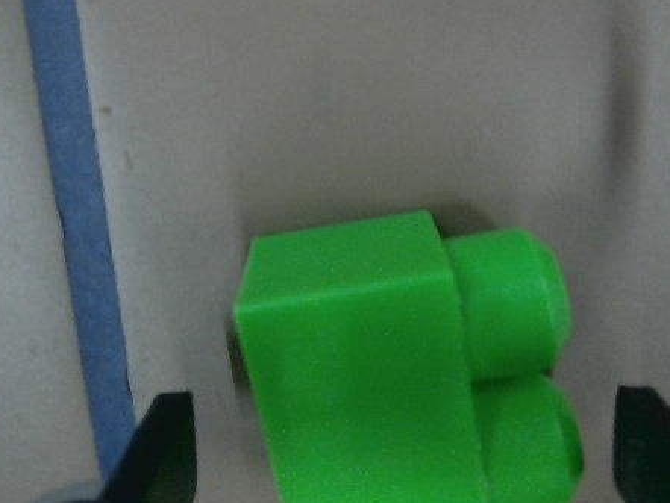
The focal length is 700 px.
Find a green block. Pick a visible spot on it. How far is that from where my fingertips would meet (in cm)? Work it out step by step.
Where the fingertips would meet: pixel (402, 411), depth ≈ 16.0 cm
Green block: pixel (373, 320), depth ≈ 11.8 cm
Forward = object depth - fingertip depth = 11.8 - 16.0 = -4.2 cm
Right of the fingertips ≈ -0.8 cm
Down from the fingertips ≈ -3.1 cm
Straight-line distance = sqrt(forward^2 + right^2 + down^2) = sqrt((-4.2)^2 + (-0.8)^2 + (-3.1)^2) = 5.3 cm
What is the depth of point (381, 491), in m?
0.127
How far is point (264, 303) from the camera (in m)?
0.118
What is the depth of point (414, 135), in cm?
14.3
